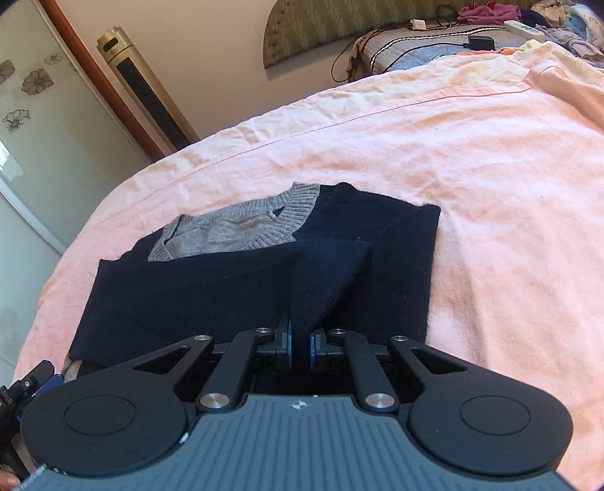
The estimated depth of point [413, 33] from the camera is 60 centimeters.
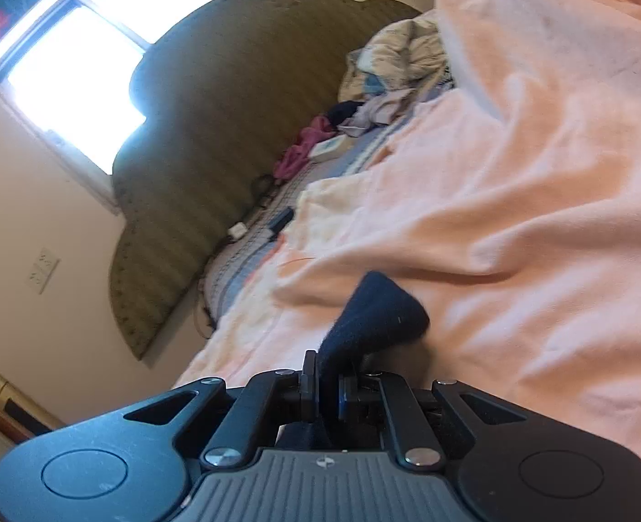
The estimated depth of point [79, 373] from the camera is 100 centimeters.
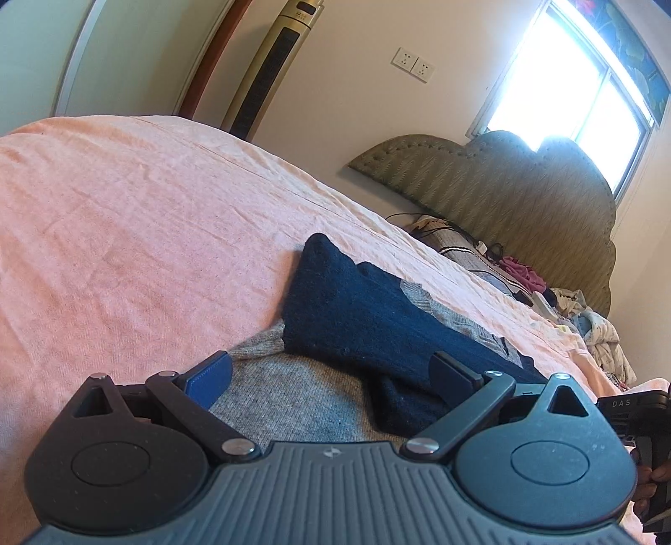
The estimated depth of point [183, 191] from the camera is 27 centimeters.
